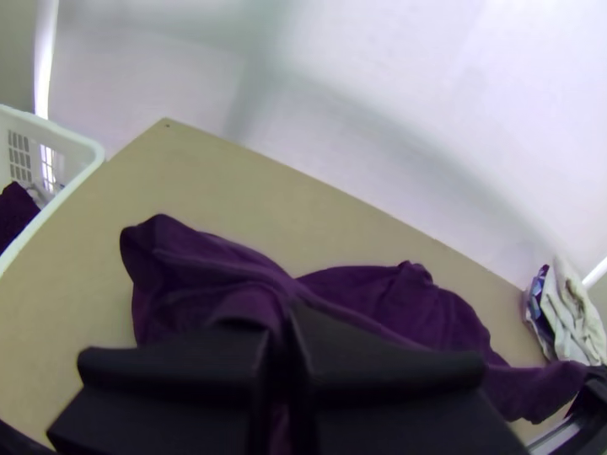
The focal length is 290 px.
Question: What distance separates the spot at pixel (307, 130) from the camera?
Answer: 53cm.

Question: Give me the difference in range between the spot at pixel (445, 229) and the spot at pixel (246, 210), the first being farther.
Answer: 24cm.

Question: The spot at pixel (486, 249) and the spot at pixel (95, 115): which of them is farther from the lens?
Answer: The spot at pixel (486, 249).

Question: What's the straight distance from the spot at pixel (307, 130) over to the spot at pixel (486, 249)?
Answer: 54cm.

